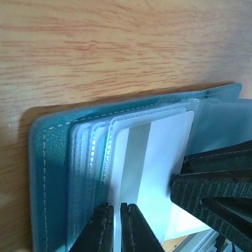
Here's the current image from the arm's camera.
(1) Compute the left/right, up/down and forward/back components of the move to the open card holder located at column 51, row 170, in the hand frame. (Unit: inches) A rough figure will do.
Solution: 1 inch to the left, 1 inch up and 0 inches back to get there.
